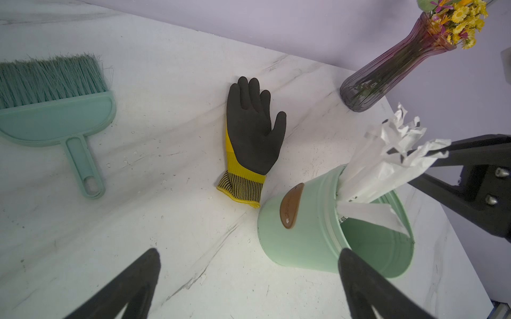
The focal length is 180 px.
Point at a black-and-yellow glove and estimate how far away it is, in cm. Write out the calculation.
Position in the image: (252, 142)
Edges: (245, 203), (259, 88)
Apparent span = √((259 - 245)² + (203 - 88)²) = 116 px
True span ≈ 22.0 cm
Depth = focal length · true span / apparent span = 180 · 22.0 / 116 = 34.1 cm
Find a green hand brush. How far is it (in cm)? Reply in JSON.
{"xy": [57, 103], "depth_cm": 22.6}
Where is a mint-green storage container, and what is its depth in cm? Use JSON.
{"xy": [307, 246], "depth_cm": 18.8}
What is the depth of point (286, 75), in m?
0.459
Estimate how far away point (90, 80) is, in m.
0.253
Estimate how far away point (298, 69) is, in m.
0.491
